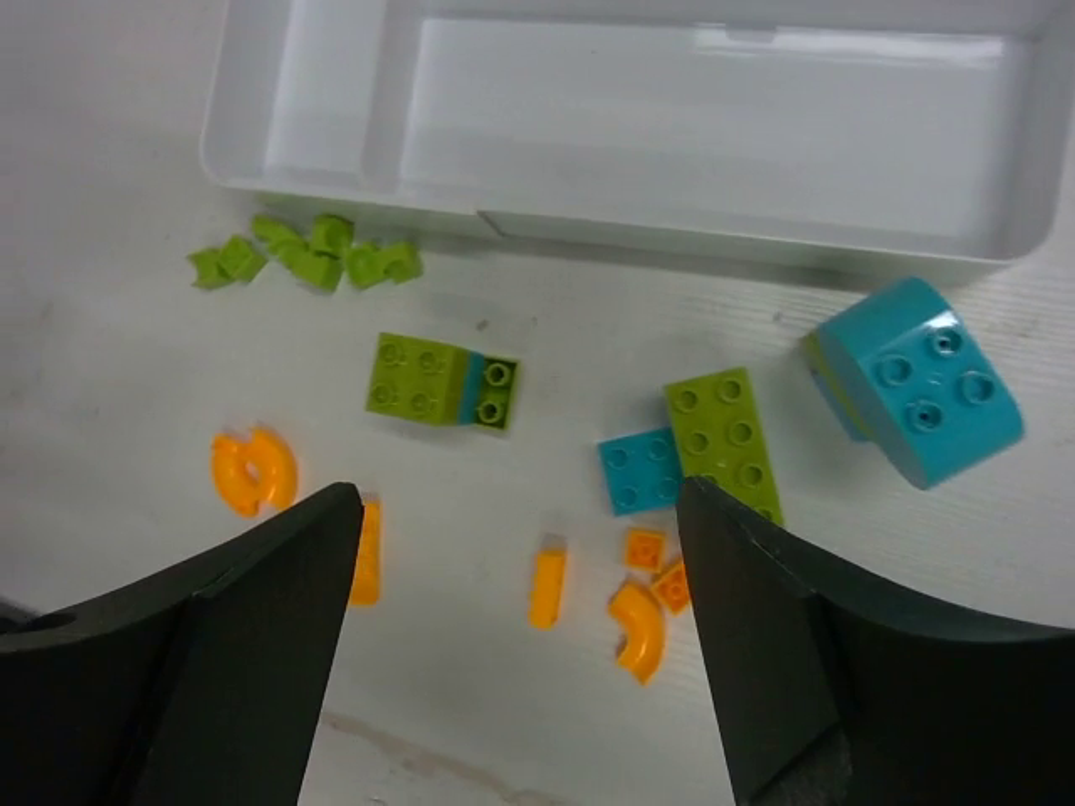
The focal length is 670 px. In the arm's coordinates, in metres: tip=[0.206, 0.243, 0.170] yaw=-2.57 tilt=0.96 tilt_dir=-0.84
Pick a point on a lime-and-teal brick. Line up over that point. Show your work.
Lime-and-teal brick: pixel (714, 418)
Where the gripper would land: (600, 475)
Gap right in the picture: about 0.047 m
Gap up in the picture: about 0.021 m
Picture right, in the arm's axes = (cos(yaw), sin(yaw)) = (cos(-2.57), sin(-2.57)) = (-0.841, -0.541)
Picture up, in the arm's axes = (-sin(yaw), cos(yaw)) = (0.541, -0.841)
Move = gap right * picture right + gap up * picture up = 0.047 * (-0.841, -0.541) + 0.021 * (0.541, -0.841) = (-0.028, -0.043) m
Goal = tip + move = (0.206, 0.243) + (-0.028, -0.043) = (0.178, 0.200) m
Distance to move = sqrt((-0.028)^2 + (-0.043)^2) = 0.051 m
Lined up already (within 0.02 m)? 0.051 >= 0.02, so no
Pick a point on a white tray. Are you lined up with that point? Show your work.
White tray: pixel (763, 130)
Where the gripper would land: (600, 475)
Gap right in the picture: about 0.072 m
Gap up in the picture: about 0.143 m
Picture right, in the arm's axes = (cos(yaw), sin(yaw)) = (cos(-2.57), sin(-2.57)) = (-0.841, -0.541)
Picture up, in the arm's axes = (-sin(yaw), cos(yaw)) = (0.541, -0.841)
Move = gap right * picture right + gap up * picture up = 0.072 * (-0.841, -0.541) + 0.143 * (0.541, -0.841) = (0.017, -0.159) m
Goal = tip + move = (0.206, 0.243) + (0.017, -0.159) = (0.223, 0.084) m
Distance to move = sqrt(0.017^2 + (-0.159)^2) = 0.160 m
Lined up (within 0.02 m)? 0.160 >= 0.02, so no
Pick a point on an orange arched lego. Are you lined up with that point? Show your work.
Orange arched lego: pixel (256, 471)
Where the gripper would land: (600, 475)
Gap right in the picture: about -0.174 m
Gap up in the picture: about 0.003 m
Picture right, in the arm's axes = (cos(yaw), sin(yaw)) = (cos(-2.57), sin(-2.57)) = (-0.841, -0.541)
Picture up, in the arm's axes = (-sin(yaw), cos(yaw)) = (0.541, -0.841)
Move = gap right * picture right + gap up * picture up = -0.174 * (-0.841, -0.541) + 0.003 * (0.541, -0.841) = (0.148, 0.092) m
Goal = tip + move = (0.206, 0.243) + (0.148, 0.092) = (0.354, 0.335) m
Distance to move = sqrt(0.148^2 + 0.092^2) = 0.174 m
Lined up (within 0.02 m)? 0.174 >= 0.02, so no
